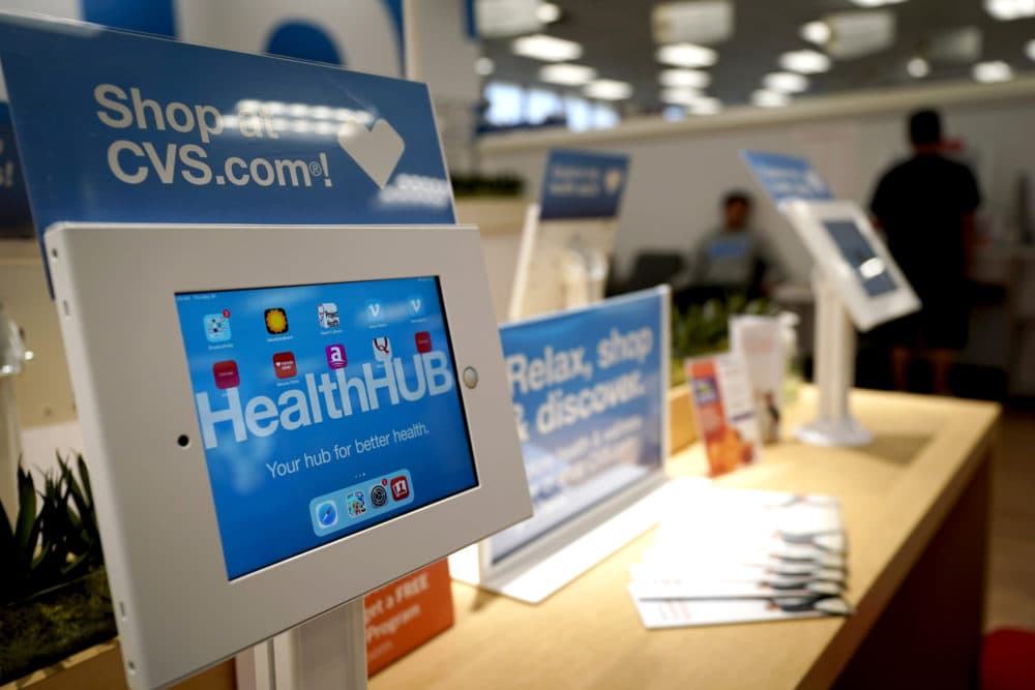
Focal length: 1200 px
- What's the depth to the white tablet enclosure located at (x=853, y=260)?
- 196cm.
- Which lies at the greater depth: the white sign stand located at (x=832, y=371) or the brochure located at (x=742, y=560)?
- The white sign stand.
- Of the surface at (x=345, y=476) and the background tablet on stand located at (x=846, y=305), which one is farther from the camera?
- The background tablet on stand located at (x=846, y=305).
- Estimate the camera's range to the surface at (x=265, y=257).
- 105cm.
- Estimate the real-world distance between the background tablet on stand located at (x=846, y=305) and the white tablet enclosure located at (x=853, y=260).
- 8cm.
- How far is the surface at (x=247, y=558) from where the picture was taken?
- 102cm.
- How far into the scene is the surface at (x=258, y=406), counting from the camera?
- 104cm.
